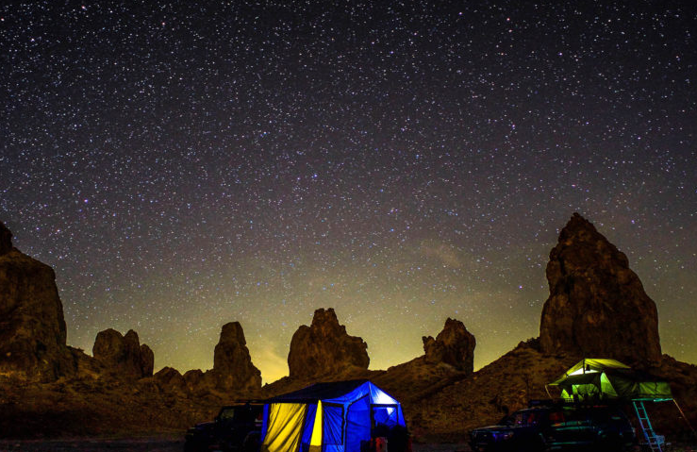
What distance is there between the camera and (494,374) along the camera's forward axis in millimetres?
61888

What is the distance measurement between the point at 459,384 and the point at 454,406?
28.8 ft

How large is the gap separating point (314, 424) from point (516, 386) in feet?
137

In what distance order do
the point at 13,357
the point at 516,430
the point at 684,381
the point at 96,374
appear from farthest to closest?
the point at 96,374, the point at 13,357, the point at 684,381, the point at 516,430

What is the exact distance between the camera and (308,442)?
1912 centimetres

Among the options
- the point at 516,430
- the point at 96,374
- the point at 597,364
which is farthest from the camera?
the point at 96,374

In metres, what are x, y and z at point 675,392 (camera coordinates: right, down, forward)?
(27.52, 14.00, 47.28)

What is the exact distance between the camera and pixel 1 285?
71796mm

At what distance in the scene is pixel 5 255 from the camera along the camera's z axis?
76562mm

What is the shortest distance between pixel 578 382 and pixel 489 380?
34.8 meters

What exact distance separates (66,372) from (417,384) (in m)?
46.2

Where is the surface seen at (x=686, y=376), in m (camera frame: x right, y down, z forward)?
(32.54, 14.59, 54.20)

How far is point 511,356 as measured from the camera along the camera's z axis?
66.8 meters

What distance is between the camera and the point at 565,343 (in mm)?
67592

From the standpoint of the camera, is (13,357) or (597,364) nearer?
(597,364)

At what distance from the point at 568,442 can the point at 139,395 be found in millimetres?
57459

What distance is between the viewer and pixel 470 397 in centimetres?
5597

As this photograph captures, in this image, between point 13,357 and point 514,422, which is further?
point 13,357

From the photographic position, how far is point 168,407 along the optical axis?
203 feet

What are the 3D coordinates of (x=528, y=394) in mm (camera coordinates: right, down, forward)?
(17282, 16276, 53295)

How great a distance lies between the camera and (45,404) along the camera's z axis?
177 ft

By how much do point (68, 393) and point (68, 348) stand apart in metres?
17.3

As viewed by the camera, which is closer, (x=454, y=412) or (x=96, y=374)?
(x=454, y=412)
